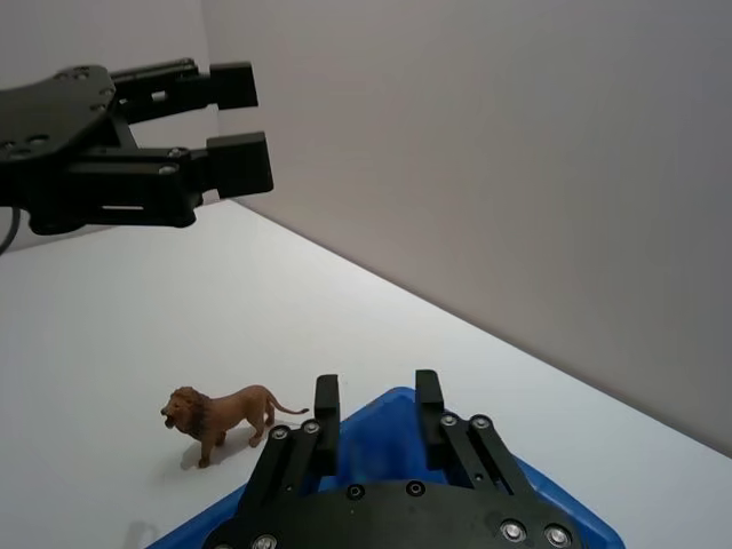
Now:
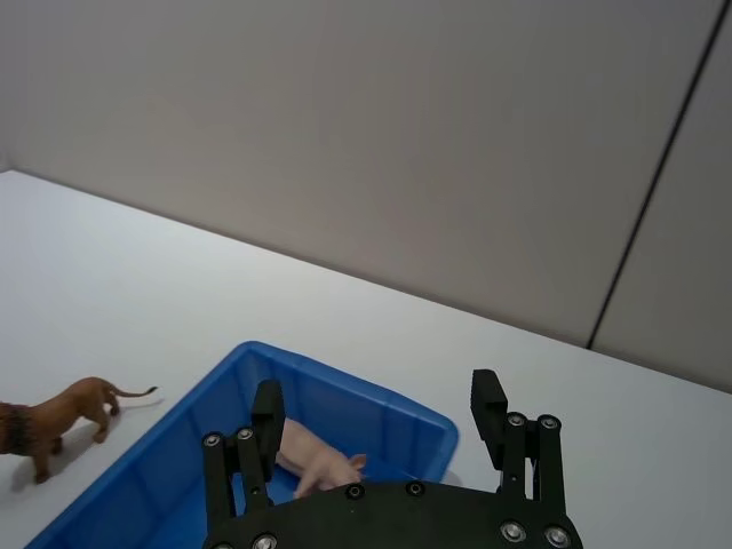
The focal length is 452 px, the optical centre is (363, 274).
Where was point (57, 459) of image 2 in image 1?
[218, 450]
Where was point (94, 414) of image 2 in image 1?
[255, 420]
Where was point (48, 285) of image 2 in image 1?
[238, 298]
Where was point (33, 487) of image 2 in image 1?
[196, 470]
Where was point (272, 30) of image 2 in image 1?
[475, 98]
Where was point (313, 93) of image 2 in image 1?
[505, 158]
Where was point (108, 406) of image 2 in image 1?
[266, 415]
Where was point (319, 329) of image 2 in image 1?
[470, 392]
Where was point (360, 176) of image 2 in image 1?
[540, 244]
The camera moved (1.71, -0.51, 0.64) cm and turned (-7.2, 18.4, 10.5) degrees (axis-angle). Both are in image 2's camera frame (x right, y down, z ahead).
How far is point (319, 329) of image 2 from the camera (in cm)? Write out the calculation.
Same point in image 1: (470, 392)
Lens distortion: small
With the camera's turn undone = (470, 392) rotated by (7.2, -18.4, -10.5) degrees = (336, 323)
Disparity in x = 336 - 319 = 17 px
Pixels from centre = 336 - 363 = -27 px
Depth = (focal length * move right - pixels from centre * move ahead) / disparity = (452 * 1.71 - (-27) * 0.64) / 17 = (772.92 - (-17.28)) / 17 = 790.2 / 17 = 46.5 cm
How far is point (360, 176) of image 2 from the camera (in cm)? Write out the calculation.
Same point in image 1: (540, 244)
Lens distortion: small
With the camera's turn undone = (540, 244) rotated by (7.2, -18.4, -10.5) degrees = (376, 172)
Disparity in x = 376 - 360 = 16 px
Pixels from centre = 376 - 363 = 13 px
Depth = (focal length * move right - pixels from centre * move ahead) / disparity = (452 * 1.71 - 13 * 0.64) / 16 = (772.92 - 8.32) / 16 = 764.6 / 16 = 47.8 cm
